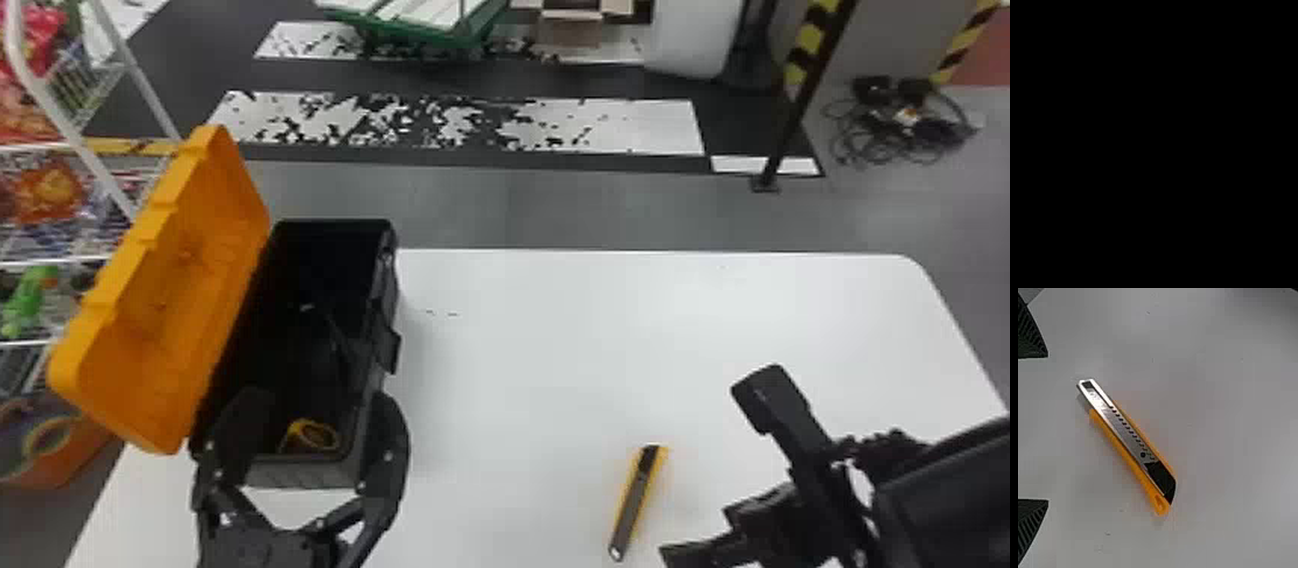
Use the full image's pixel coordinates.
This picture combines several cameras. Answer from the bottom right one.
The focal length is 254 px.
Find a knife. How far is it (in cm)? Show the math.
Location: (1130, 445)
Endpoints: (1086, 379), (1171, 501)
Apparent size = sqrt((1171 - 1086)^2 + (501 - 379)^2) = 149 px
True size ≈ 15.0 cm
Depth = focal length * true size / apparent size = 254 * 15.0 / 149 = 25.6 cm
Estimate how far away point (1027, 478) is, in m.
0.233
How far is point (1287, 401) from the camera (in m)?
0.317
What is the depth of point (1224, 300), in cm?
35.5
